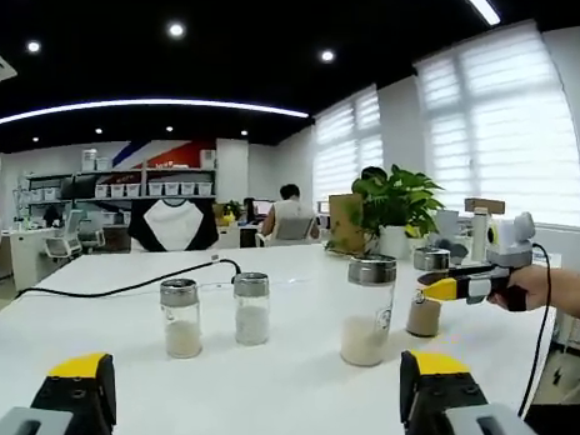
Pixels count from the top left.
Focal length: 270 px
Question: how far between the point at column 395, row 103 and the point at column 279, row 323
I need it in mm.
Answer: Roughly 3136 millimeters in a straight line.

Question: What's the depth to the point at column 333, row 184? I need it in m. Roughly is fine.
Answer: I'd estimate 4.07 meters.

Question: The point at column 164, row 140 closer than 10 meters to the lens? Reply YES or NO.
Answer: YES.

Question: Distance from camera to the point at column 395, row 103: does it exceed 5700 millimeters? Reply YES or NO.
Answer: NO.

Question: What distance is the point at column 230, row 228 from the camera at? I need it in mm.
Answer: The depth is 2913 millimeters.

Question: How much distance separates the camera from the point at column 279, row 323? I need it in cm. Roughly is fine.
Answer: 38 centimeters from the camera.

